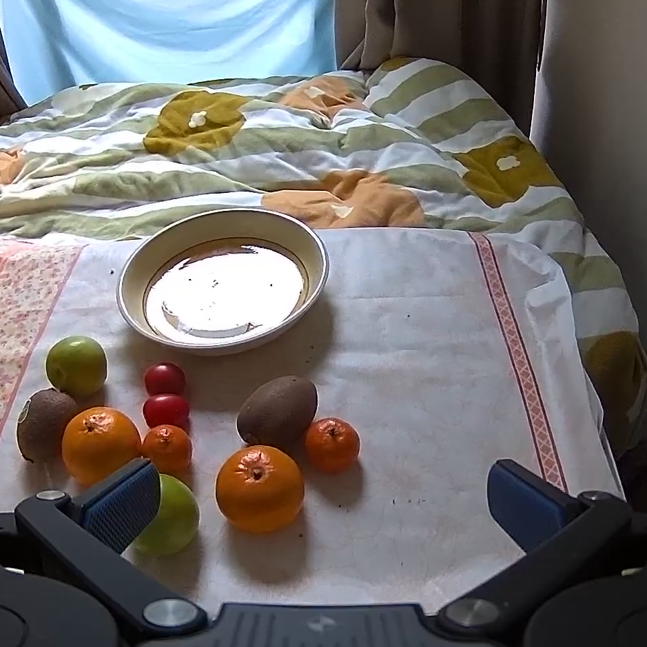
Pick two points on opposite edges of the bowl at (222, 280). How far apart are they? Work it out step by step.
Physical size ~ 20.0 cm
Edges: (118, 296), (328, 266)
Size in pixels = sqrt((328 - 118)**2 + (296 - 266)**2) = 212 px
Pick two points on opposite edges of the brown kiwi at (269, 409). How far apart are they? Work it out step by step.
Physical size ~ 5.2 cm
Edges: (242, 406), (314, 415)
Size in pixels = sqrt((314 - 242)**2 + (415 - 406)**2) = 73 px
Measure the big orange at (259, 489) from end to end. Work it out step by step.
Physical size ~ 5.8 cm
Edges: (215, 489), (304, 489)
Size in pixels = 304 - 215 = 89 px
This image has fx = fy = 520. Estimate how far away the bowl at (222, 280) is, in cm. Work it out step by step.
Distance from the camera = focal length * physical size / size in pixels = 520 * 20.0 / 212 = 49.1 cm
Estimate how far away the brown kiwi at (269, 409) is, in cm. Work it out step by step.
Distance from the camera = focal length * physical size / size in pixels = 520 * 5.2 / 73 = 37.0 cm
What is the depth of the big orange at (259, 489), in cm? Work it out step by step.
Distance from the camera = focal length * physical size / size in pixels = 520 * 5.8 / 89 = 33.9 cm
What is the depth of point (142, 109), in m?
1.171
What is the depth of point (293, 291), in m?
0.486
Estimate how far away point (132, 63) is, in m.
1.474
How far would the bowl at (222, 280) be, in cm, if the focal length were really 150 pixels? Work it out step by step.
Distance from the camera = focal length * physical size / size in pixels = 150 * 20.0 / 212 = 14.2 cm
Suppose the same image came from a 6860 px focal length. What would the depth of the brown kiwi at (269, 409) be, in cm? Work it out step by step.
Distance from the camera = focal length * physical size / size in pixels = 6860 * 5.2 / 73 = 488.7 cm
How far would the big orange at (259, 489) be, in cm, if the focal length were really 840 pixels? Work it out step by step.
Distance from the camera = focal length * physical size / size in pixels = 840 * 5.8 / 89 = 54.7 cm
